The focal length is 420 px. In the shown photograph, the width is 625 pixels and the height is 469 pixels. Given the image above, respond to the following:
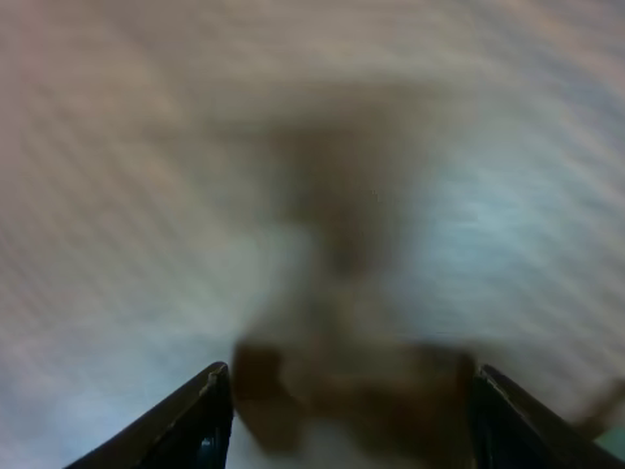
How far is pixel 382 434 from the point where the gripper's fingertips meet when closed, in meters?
0.016

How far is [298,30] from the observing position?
0.096 metres

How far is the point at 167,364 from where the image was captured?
4.07 inches

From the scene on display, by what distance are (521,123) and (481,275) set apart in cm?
3.6

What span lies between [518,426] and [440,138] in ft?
0.199

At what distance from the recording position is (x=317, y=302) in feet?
0.325

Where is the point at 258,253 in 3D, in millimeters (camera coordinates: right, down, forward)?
(-12, 4, 100)

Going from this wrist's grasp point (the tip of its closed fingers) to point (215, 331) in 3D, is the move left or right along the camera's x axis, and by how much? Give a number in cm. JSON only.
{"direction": "left", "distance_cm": 3.1}

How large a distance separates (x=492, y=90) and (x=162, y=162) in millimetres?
78

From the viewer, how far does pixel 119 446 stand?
63 millimetres

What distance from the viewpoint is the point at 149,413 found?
0.239 ft

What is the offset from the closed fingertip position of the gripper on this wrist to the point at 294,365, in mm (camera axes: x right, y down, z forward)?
(-12, -4, 6)

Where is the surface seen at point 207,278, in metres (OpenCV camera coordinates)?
(-0.024, 0.010, 0.101)

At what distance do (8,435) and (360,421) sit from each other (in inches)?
3.34

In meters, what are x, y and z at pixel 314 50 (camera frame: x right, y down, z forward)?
(0.001, -0.042, 0.096)

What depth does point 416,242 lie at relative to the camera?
96 millimetres

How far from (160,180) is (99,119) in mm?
20

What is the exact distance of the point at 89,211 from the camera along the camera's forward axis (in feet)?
0.338

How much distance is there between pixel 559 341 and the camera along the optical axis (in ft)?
0.310

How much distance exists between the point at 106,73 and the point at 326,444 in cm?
10.1

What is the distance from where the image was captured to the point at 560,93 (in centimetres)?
9.1
